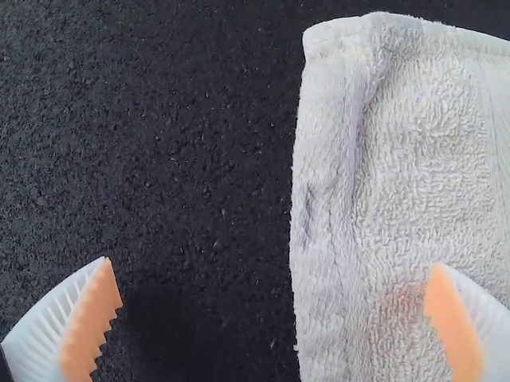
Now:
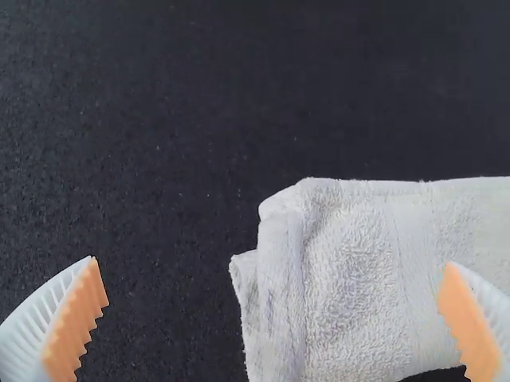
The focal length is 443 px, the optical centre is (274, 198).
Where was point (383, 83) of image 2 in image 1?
out of view
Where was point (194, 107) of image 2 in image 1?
out of view
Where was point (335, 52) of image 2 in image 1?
out of view
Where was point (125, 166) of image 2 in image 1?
out of view
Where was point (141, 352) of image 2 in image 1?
out of view
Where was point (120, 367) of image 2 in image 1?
out of view
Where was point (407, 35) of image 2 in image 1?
out of view
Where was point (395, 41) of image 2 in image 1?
out of view
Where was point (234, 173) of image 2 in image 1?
out of view
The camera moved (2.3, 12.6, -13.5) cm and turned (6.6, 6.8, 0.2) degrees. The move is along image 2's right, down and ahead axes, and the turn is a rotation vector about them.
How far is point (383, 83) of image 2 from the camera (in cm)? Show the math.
Same point in image 1: out of view, so can't triangulate
Depth ≈ 25.3 cm
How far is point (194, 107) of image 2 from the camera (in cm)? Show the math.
Same point in image 1: out of view, so can't triangulate
Depth ≈ 23.0 cm
